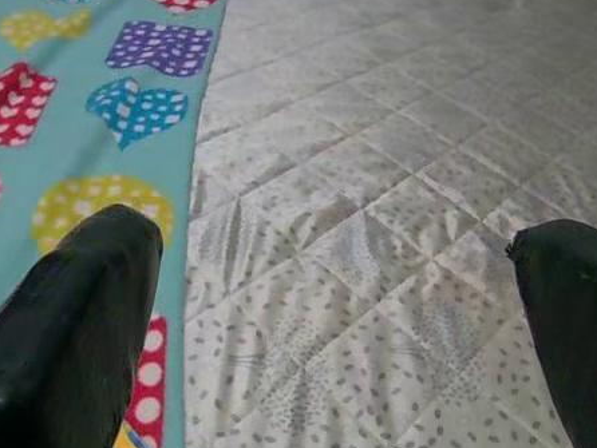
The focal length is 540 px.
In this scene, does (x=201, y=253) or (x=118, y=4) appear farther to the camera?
(x=118, y=4)

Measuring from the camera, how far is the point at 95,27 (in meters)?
0.76

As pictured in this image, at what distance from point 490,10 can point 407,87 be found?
1.293 ft

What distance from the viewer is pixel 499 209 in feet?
2.11

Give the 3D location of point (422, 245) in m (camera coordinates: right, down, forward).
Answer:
(0.133, 0.023, 0.583)

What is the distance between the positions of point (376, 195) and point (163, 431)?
1.130ft

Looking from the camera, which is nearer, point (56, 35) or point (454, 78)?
point (56, 35)

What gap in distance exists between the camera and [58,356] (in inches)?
2.37

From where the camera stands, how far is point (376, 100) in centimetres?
75.8

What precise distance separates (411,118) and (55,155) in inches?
17.76

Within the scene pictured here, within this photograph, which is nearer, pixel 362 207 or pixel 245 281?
pixel 245 281

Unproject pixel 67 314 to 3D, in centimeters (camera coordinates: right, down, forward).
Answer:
(-2.7, 1.1, 6.4)

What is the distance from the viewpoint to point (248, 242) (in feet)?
1.79

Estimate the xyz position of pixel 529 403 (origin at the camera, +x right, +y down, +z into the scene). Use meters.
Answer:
(0.199, 0.154, 0.472)

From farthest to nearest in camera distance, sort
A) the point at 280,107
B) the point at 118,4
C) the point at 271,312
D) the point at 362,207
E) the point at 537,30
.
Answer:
the point at 537,30, the point at 118,4, the point at 280,107, the point at 362,207, the point at 271,312

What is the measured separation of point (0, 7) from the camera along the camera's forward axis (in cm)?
75.4

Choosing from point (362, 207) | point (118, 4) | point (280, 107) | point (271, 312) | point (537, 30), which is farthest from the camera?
point (537, 30)

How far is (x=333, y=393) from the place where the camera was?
45.0 centimetres

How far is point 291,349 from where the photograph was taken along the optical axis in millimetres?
473

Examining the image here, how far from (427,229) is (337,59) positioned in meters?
0.34

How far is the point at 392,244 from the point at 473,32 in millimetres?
571

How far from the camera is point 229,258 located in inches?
20.84

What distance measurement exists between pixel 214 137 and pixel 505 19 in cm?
68.6
